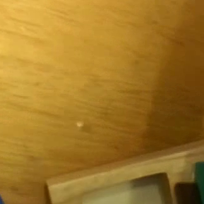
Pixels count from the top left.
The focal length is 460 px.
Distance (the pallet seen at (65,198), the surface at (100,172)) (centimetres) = 1.8
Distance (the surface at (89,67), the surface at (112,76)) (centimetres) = 1.0
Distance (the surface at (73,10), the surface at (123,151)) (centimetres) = 6.2
